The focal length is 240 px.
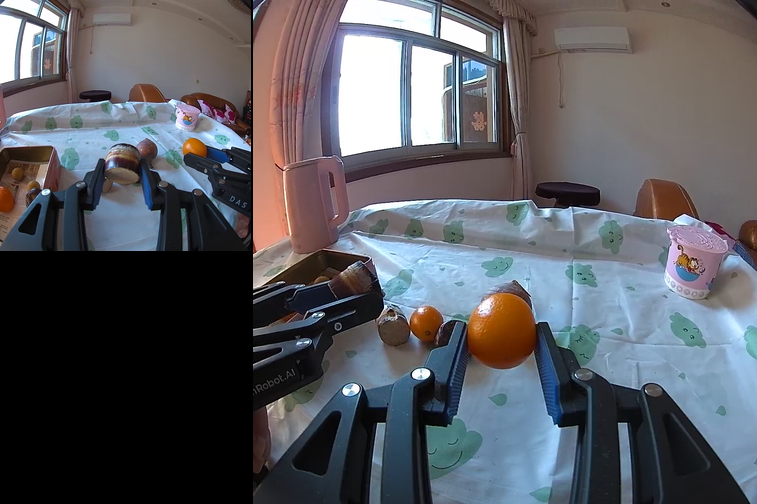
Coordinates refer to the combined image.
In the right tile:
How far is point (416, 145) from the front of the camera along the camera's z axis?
1485mm

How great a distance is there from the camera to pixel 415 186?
147.2cm

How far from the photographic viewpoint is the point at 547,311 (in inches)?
9.92

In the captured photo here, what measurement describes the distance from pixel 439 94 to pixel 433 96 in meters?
0.065

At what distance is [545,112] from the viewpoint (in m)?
2.235

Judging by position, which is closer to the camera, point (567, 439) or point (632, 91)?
point (567, 439)

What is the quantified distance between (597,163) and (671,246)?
2.195m

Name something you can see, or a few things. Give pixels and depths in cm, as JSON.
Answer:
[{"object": "orange", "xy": [502, 335], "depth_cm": 10.0}]

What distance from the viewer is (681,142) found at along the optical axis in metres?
1.623

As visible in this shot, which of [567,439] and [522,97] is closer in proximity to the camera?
[567,439]

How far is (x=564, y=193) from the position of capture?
6.380ft

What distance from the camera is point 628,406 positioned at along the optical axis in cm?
5.9

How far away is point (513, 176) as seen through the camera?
93.27 inches

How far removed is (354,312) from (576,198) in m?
2.004

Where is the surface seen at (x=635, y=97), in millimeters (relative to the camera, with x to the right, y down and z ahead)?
(1260, -1525, 1701)

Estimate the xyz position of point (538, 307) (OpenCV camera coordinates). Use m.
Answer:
(0.038, 0.063, 0.261)

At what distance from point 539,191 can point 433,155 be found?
97.1 cm

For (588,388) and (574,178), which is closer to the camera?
(588,388)
